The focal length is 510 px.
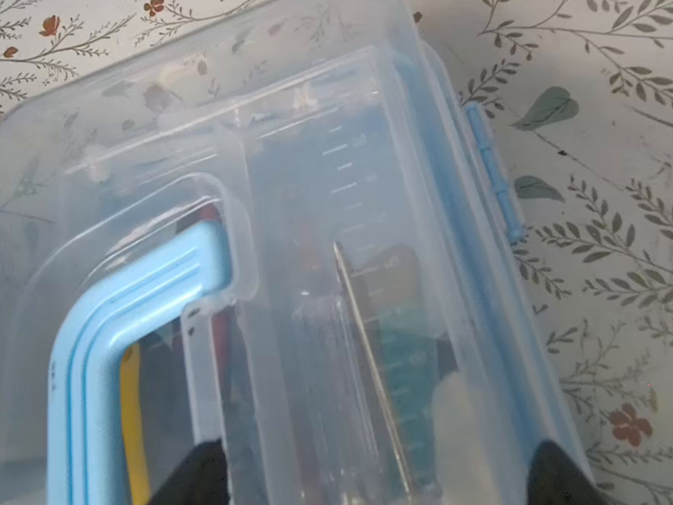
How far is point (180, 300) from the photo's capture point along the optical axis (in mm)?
135

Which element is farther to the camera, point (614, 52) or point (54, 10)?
point (54, 10)

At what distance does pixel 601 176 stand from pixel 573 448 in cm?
12.4

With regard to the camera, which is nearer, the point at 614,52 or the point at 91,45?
the point at 614,52

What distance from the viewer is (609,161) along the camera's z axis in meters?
0.225

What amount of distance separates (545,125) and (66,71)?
0.300 meters

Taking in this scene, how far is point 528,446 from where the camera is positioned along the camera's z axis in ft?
0.513

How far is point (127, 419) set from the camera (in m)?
0.140

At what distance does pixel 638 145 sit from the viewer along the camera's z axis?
22.2 centimetres

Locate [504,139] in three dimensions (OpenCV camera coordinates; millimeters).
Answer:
(83, -53, 242)

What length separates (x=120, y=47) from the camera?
33.0 centimetres

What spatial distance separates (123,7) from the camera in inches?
13.25

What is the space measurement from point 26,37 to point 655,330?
41.4 centimetres

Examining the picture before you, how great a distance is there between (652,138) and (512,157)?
0.207 ft

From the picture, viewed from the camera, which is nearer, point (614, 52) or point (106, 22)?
point (614, 52)

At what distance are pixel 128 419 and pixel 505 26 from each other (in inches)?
9.26

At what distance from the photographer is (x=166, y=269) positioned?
0.450ft

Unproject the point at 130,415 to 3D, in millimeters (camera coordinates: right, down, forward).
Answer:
(-51, 37, 141)

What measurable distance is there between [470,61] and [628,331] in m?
0.143

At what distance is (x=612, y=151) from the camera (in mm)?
225

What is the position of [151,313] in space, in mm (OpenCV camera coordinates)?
(-46, 13, 136)
